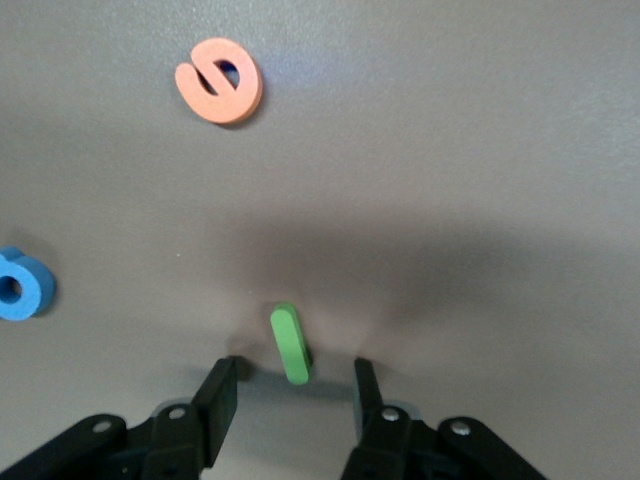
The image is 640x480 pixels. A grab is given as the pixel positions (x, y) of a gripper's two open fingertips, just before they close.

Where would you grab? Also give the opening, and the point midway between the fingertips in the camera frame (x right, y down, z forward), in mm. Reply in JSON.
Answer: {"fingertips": [[197, 149], [256, 16]], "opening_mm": 48, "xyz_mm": [-33, -53, 130]}

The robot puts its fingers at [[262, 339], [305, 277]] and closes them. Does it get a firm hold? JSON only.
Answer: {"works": false, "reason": "slips"}

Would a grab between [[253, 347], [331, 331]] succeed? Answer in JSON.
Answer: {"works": true}

